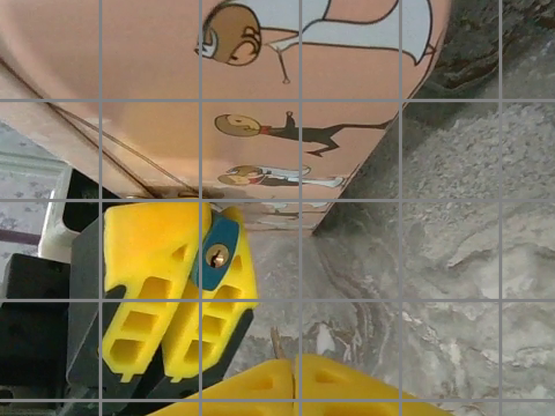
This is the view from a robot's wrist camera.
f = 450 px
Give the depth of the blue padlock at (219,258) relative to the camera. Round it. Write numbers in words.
six inches
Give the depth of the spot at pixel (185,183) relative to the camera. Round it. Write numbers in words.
five inches
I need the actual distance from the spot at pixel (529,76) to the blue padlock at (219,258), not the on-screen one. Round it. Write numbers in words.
five inches
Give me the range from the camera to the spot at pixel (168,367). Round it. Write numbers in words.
six inches
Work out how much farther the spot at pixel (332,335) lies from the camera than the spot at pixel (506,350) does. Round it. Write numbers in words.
four inches
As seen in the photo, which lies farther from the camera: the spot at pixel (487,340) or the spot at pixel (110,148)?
the spot at pixel (487,340)
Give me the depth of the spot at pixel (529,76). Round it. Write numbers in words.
six inches
